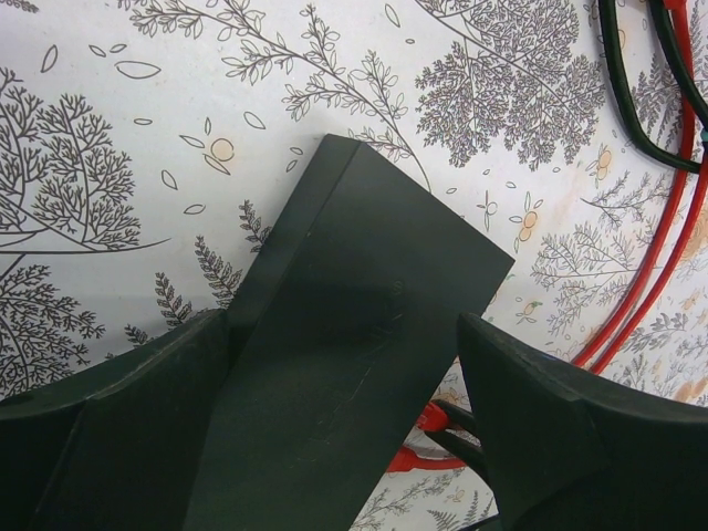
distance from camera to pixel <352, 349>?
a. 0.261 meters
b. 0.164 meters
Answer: b. 0.164 meters
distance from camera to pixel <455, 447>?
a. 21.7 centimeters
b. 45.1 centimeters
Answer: a. 21.7 centimeters
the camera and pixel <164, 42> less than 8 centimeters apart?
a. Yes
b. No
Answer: b. No
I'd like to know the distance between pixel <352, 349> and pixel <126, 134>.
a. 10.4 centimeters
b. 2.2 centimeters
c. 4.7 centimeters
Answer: a. 10.4 centimeters
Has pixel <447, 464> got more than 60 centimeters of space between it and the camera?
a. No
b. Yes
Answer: a. No
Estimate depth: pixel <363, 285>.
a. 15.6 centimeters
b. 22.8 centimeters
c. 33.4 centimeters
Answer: a. 15.6 centimeters
